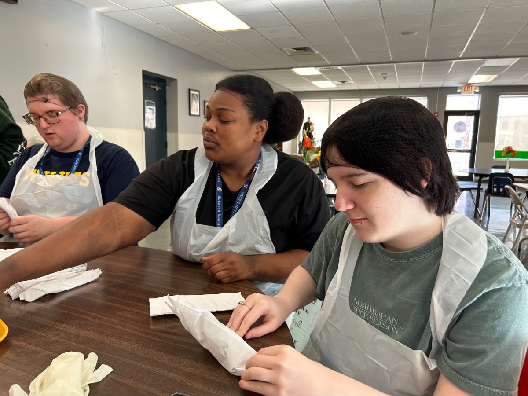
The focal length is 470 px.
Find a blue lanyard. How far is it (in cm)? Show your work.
Position in the image: (238, 198)
Opposite edges: (216, 226), (259, 154)
Size in the image = sqrt((259 - 216)^2 + (226 - 154)^2) = 84 px
Real size: about 21.2 cm
Distance from the camera = focal length * real size / size in the image = 470 * 21.2 / 84 = 118.6 cm
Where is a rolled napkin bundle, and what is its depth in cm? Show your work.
Position in the image: (196, 302)
Opposite edges: (149, 305), (243, 300)
Size in the image = sqrt((243 - 149)^2 + (305 - 300)^2) = 94 px
Real size: about 18.7 cm
Distance from the camera = focal length * real size / size in the image = 470 * 18.7 / 94 = 93.5 cm
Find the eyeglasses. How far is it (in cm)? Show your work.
Position in the image: (45, 116)
Opposite edges: (23, 119), (72, 108)
Size in the image = sqrt((72 - 23)^2 + (119 - 108)^2) = 50 px
Real size: about 15.1 cm
Distance from the camera = focal length * real size / size in the image = 470 * 15.1 / 50 = 141.9 cm
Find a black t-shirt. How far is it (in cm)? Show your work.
Position in the image: (275, 197)
Opposite edges: (128, 186), (328, 210)
Size in the image = sqrt((328 - 128)^2 + (210 - 186)^2) = 201 px
Real size: about 51.4 cm
Distance from the camera = focal length * real size / size in the image = 470 * 51.4 / 201 = 120.2 cm
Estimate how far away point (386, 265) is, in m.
0.838
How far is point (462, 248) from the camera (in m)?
0.751
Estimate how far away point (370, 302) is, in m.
0.841
